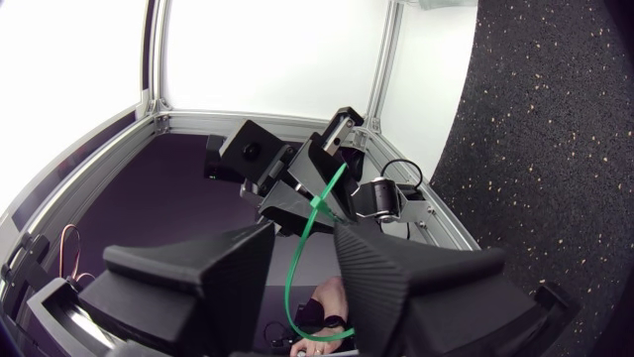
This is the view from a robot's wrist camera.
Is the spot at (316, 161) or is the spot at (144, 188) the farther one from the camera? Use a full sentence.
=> Looking at the spot at (316, 161) and the spot at (144, 188), the one further back is the spot at (144, 188).
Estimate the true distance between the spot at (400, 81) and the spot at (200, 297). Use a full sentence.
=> The vector from the spot at (400, 81) to the spot at (200, 297) has a length of 69.3 cm.
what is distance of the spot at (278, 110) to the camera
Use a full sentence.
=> The camera sees the spot at (278, 110) at a depth of 73.2 cm.
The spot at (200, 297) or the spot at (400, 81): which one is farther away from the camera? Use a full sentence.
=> Depth comparison of the spot at (200, 297) and the spot at (400, 81): the farther is the spot at (400, 81).
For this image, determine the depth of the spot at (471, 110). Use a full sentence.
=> The distance from the camera to the spot at (471, 110) is 32.8 cm.
